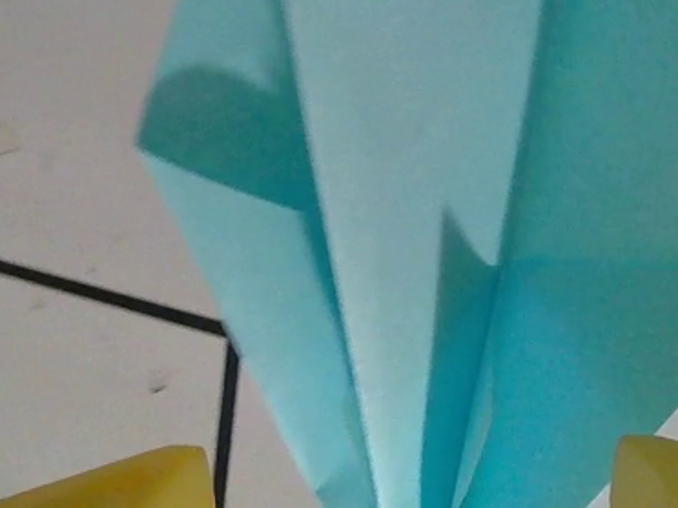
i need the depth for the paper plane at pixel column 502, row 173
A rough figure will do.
5 inches
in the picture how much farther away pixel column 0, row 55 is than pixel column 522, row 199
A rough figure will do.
2 inches
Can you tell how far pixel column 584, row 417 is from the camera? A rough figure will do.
5 inches
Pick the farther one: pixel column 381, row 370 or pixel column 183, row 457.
Pixel column 381, row 370
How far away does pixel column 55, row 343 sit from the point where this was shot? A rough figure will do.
7 inches
